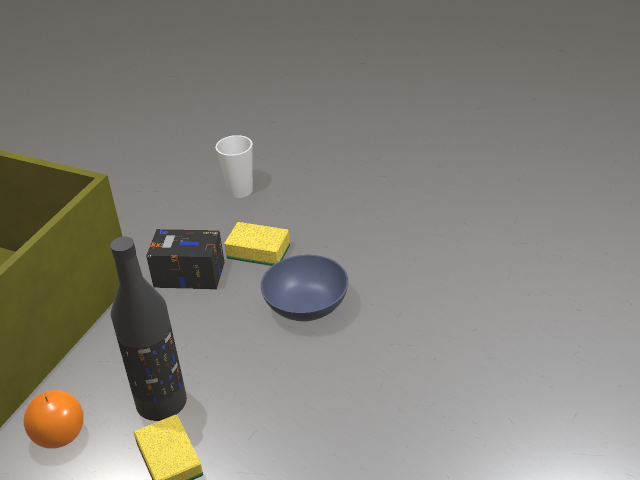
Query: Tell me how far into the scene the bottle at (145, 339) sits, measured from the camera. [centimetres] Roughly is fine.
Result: 127
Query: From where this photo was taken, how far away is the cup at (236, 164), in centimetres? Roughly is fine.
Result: 173
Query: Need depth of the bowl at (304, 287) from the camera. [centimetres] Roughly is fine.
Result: 157
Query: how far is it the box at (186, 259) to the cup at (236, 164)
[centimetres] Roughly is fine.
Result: 26
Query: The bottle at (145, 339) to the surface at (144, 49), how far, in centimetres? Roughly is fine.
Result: 121
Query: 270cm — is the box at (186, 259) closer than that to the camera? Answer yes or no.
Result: yes
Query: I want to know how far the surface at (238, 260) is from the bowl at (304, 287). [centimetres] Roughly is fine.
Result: 15
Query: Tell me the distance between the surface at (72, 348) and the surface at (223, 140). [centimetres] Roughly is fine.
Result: 50
